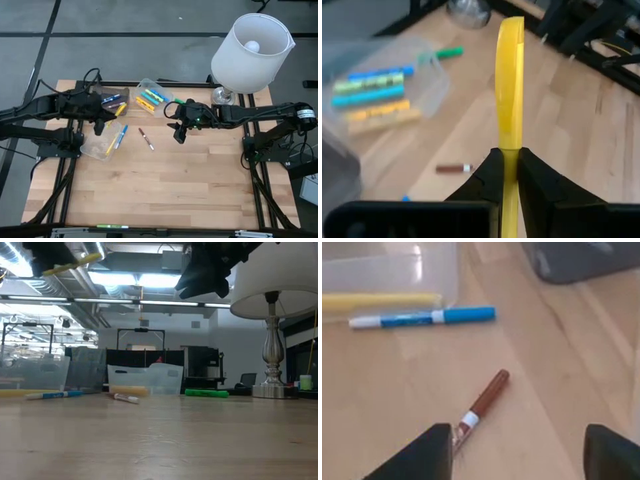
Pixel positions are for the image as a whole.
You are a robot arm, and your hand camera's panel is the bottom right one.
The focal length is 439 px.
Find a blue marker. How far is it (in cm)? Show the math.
Pixel: (424, 316)
Endpoints: (349, 322), (495, 313)
Apparent size = sqrt((495 - 349)**2 + (322 - 313)**2) = 146 px
True size ~ 13.6 cm
Depth = focal length * true size / apparent size = 439 * 13.6 / 146 = 40.9 cm
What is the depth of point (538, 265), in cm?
41.1
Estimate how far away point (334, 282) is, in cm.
37.8
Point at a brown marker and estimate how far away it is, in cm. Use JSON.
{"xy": [481, 400], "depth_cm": 35.2}
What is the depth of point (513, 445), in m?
0.34
